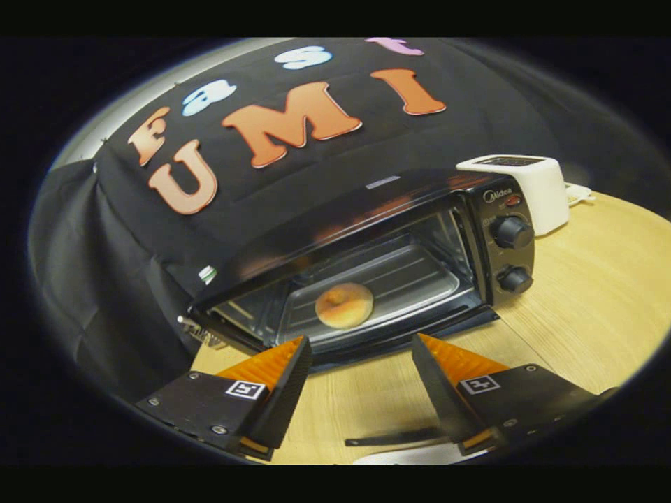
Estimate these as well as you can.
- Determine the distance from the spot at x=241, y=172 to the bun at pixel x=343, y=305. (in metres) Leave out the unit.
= 0.57
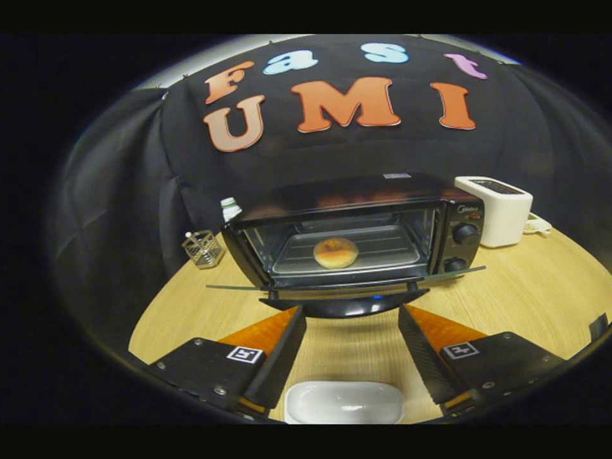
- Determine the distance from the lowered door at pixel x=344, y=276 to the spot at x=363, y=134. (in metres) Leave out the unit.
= 0.54
